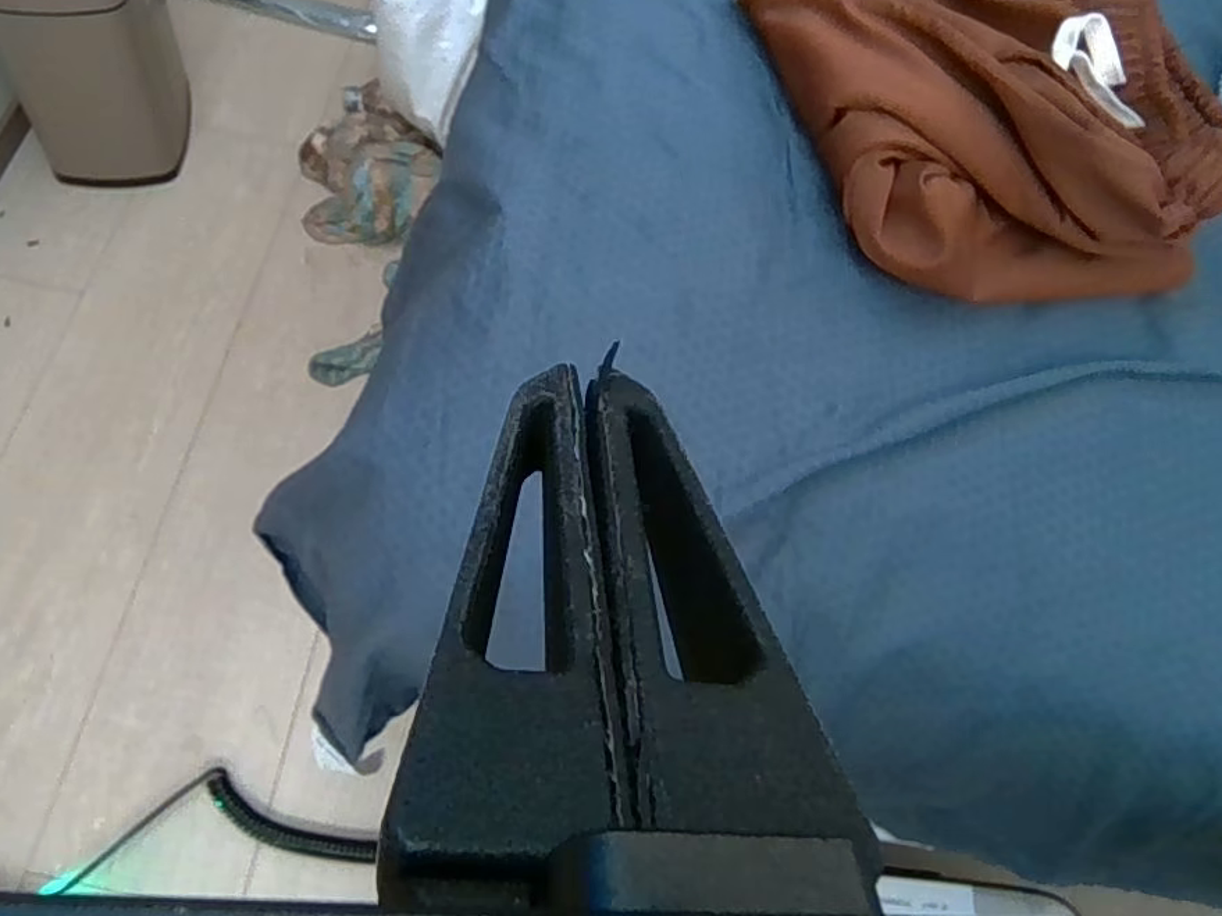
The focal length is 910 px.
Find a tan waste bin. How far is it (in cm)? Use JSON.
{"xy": [84, 35], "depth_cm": 89.4}
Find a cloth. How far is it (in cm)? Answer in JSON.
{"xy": [966, 232], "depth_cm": 40.8}
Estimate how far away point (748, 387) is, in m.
0.383
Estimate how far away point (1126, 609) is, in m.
0.357
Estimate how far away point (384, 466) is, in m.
0.409
